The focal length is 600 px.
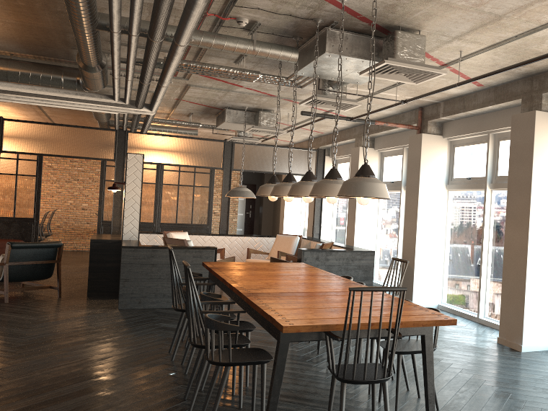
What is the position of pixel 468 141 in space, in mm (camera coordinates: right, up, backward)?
(2819, 952, -8494)

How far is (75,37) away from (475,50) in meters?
3.59

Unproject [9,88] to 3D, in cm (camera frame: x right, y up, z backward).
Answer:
(-314, 144, -851)

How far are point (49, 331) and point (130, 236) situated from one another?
8.88ft

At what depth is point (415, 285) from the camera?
8851 mm

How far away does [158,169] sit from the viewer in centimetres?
1380

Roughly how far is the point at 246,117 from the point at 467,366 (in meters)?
6.77

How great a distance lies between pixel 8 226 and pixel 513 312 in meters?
10.3

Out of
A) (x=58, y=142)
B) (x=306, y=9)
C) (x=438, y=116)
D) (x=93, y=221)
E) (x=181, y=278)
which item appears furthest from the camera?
(x=93, y=221)

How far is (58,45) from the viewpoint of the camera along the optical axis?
7477 mm

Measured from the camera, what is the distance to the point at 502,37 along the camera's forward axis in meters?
5.11

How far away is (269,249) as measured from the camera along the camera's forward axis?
1251cm

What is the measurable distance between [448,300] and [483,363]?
10.5 ft

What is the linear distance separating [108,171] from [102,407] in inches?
373

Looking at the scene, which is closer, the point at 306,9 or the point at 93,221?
the point at 306,9

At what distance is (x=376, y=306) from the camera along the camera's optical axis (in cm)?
425

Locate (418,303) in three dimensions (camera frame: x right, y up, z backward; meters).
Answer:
(2.16, -1.49, -8.87)

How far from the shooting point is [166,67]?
6.14 metres

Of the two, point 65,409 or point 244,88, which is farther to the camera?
point 244,88

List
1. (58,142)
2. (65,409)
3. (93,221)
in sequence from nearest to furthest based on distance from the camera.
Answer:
1. (65,409)
2. (58,142)
3. (93,221)

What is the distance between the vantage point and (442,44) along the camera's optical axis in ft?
18.2

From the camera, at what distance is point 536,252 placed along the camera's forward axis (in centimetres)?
614

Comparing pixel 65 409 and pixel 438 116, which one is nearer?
pixel 65 409
